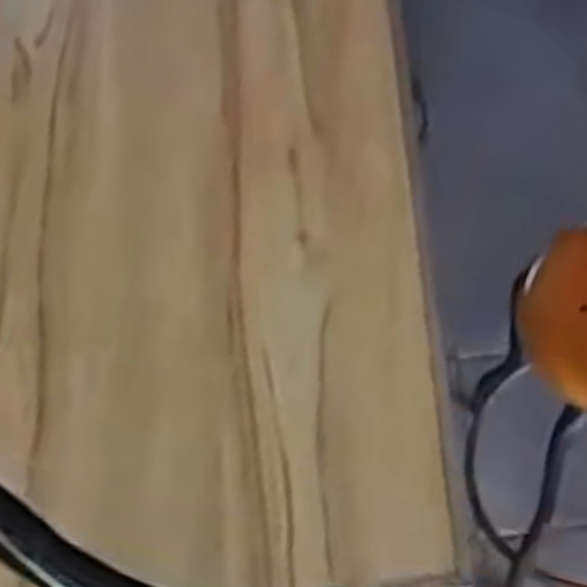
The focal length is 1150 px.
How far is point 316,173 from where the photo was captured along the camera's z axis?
3.202 feet

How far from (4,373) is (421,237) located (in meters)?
0.346

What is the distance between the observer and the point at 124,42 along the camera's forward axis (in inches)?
42.93

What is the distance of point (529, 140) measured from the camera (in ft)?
6.985

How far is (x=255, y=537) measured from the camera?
0.812 metres

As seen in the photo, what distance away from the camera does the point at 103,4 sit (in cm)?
111.0

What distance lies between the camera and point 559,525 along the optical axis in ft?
4.909

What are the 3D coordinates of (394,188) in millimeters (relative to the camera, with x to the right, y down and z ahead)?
(83, -85, 945)

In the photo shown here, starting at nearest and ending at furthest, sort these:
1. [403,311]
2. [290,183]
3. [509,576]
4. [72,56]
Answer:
[403,311], [290,183], [72,56], [509,576]

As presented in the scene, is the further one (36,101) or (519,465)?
(519,465)

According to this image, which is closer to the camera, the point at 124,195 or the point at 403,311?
the point at 403,311

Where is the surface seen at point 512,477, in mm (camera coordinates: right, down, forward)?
(287, 241, 1488)

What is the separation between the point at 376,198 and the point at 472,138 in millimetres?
1233

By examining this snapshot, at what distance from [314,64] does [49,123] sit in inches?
9.40

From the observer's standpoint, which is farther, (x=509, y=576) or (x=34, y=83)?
(x=509, y=576)

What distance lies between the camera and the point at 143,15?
1.104 metres

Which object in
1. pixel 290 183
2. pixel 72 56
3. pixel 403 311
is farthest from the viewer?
pixel 72 56

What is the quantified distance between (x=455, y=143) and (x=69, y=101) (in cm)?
118.0

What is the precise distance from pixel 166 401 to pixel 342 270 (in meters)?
0.171

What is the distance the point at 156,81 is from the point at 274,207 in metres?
0.191

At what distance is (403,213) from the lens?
3.065ft

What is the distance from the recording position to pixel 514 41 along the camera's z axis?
211.4 centimetres

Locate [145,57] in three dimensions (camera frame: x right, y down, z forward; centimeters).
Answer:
(-13.2, -21.2, 108.7)
